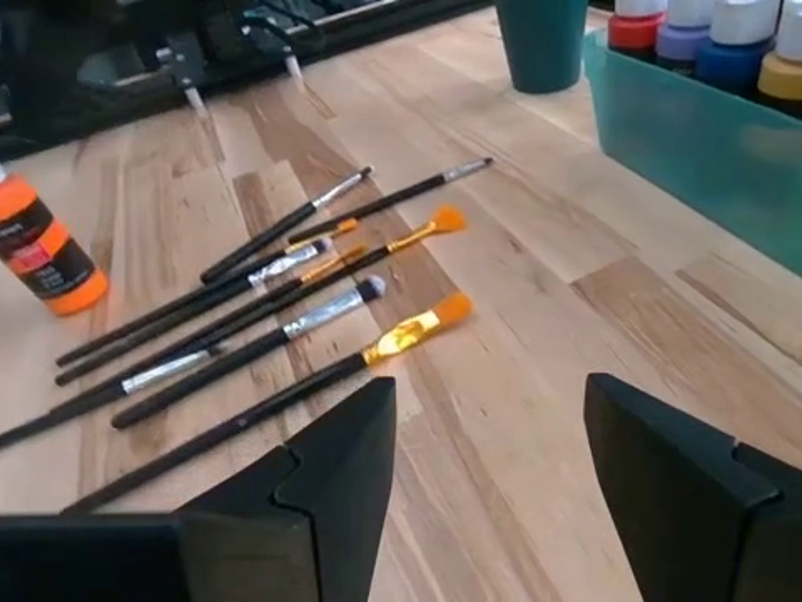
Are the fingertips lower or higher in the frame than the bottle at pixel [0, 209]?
In the frame, the fingertips appear lower than the bottle at pixel [0, 209].

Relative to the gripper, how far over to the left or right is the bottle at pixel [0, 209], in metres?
About 0.237 metres to the left.

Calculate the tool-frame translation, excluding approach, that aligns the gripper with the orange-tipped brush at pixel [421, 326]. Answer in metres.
Move the gripper 0.023 metres to the left and 0.041 metres down.

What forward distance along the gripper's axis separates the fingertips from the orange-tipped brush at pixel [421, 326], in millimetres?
129 millimetres.

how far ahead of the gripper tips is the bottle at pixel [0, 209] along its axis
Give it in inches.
6.8 inches more.

